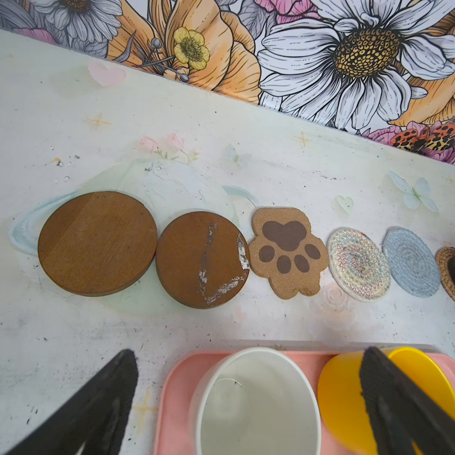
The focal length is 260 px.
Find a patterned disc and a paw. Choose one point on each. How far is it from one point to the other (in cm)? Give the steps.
Patterned disc: at (358, 264), depth: about 37.1 cm
Paw: at (285, 252), depth: about 33.9 cm
Difference in the image plane: about 11.3 cm
Depth difference = 37.1 - 33.9 = 3.2 cm
Distance = sqrt(difference in the image plane^2 + depth difference^2) = sqrt(11.3^2 + 3.2^2) = 11.7 cm
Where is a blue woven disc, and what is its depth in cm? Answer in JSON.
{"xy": [411, 262], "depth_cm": 41.0}
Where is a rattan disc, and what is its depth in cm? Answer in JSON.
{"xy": [443, 263], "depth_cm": 43.6}
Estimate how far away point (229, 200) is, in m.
0.358
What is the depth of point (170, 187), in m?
0.336
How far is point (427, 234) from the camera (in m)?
0.465
